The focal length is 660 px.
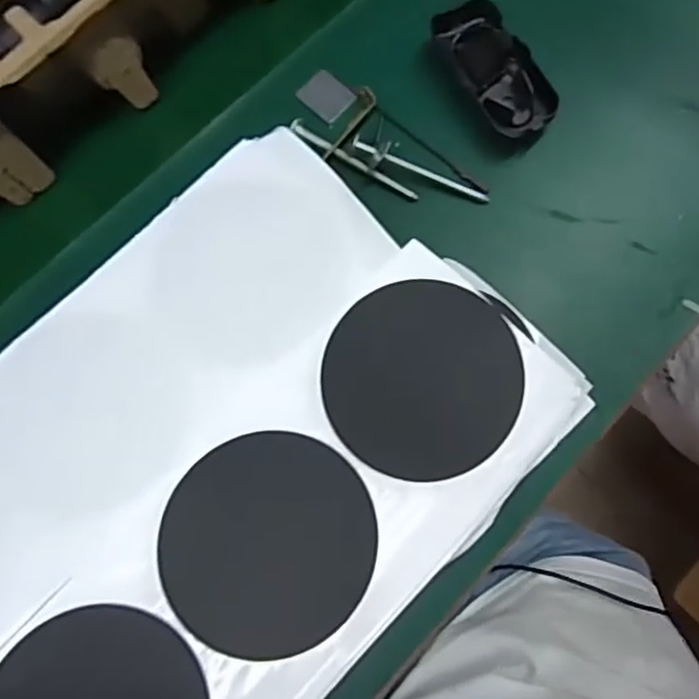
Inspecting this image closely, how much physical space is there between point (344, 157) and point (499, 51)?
13.4 centimetres

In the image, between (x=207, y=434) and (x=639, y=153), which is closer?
(x=207, y=434)

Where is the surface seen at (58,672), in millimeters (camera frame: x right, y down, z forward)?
(-120, 136, 313)

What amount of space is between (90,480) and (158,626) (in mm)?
73

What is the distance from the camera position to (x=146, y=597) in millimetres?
312

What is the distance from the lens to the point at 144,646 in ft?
1.02

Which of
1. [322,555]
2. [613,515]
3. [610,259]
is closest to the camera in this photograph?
[322,555]

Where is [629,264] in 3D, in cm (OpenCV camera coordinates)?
(19.5, -5.9, 42.8)

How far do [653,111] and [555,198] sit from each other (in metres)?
0.10

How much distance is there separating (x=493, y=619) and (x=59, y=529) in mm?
319

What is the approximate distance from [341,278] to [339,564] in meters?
0.13

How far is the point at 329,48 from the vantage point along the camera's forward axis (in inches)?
18.81

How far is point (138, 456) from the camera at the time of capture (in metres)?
0.33

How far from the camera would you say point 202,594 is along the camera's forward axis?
0.31 m

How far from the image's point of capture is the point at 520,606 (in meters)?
0.50

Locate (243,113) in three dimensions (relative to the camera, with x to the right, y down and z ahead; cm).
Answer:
(-7.4, -17.2, 48.1)

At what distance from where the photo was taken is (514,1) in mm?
474

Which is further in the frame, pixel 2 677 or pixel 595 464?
pixel 595 464

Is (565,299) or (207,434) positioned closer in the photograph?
(207,434)

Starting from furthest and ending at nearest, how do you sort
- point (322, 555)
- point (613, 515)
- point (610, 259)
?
point (613, 515) > point (610, 259) > point (322, 555)

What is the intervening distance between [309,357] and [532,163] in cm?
23.6

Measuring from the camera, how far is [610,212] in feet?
1.42

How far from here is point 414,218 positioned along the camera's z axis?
44.3cm
